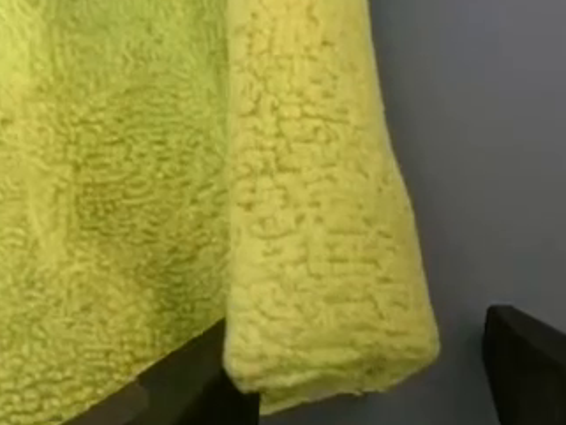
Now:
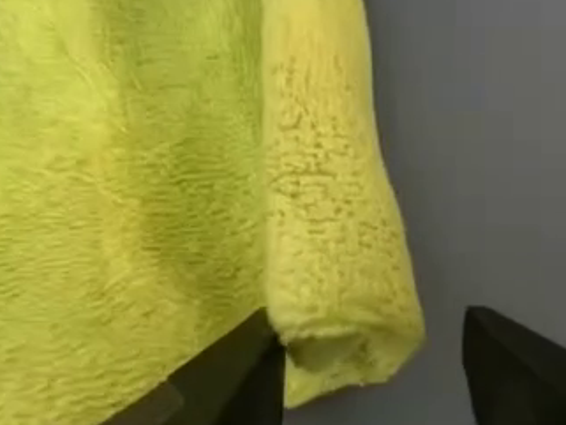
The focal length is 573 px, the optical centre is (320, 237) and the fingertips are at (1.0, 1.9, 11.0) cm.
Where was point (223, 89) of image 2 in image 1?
[178, 24]
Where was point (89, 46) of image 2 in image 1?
out of view
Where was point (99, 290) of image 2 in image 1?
[28, 278]
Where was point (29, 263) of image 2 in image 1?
out of view
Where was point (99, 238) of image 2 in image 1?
[25, 215]
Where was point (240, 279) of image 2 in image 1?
[202, 260]
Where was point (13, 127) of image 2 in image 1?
out of view
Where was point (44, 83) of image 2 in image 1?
out of view
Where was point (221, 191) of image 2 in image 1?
[177, 149]
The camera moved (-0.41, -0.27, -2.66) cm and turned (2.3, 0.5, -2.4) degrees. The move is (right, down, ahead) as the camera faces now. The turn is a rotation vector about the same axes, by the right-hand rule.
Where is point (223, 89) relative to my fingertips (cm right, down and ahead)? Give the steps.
Same point in image 1: (178, 24)
Lens distortion: small
Corrected for the turn = (178, 24) rotated by (-2.3, -0.5, 2.4) degrees = (183, 44)
Shift in y = 44 - 89 = -45 px
Pixels from centre = 44 - 237 = -193 px
Depth = (focal length × move down - pixels from centre × move ahead) / shift = (573 × (-0.27) - (-193) × (-2.66)) / (-45) = (-154.71 - 513.38) / (-45) = -668.09 / (-45) = 14.8 cm
Right of the camera = (x - centre x) × depth / focal length = (223 - 320) × 14.8 / 573 = -2.5 cm
Down from the camera = (y - centre y) × depth / focal length = (89 - 237) × 14.8 / 573 = -3.8 cm
From the fingertips = (right, down, depth) - fingertips = (-2.5, -3.8, 14.8) - (1.0, 1.9, 11.0) = (-3.5, -5.7, 3.8) cm
Between the fingers? no
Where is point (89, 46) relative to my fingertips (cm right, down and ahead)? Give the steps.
Same point in image 1: out of view, so can't triangulate
Estimated depth ≈ 15.3 cm
Right of the camera = (x - centre x) × depth / focal length = (89 - 320) × 15.3 / 573 = -6.2 cm
Down from the camera = (y - centre y) × depth / focal length = (46 - 237) × 15.3 / 573 = -5.1 cm
From the fingertips = (right, down, depth) - fingertips = (-6.2, -5.1, 15.3) - (1.0, 1.9, 11.0) = (-7.2, -7.0, 4.3) cm
Between the fingers? no
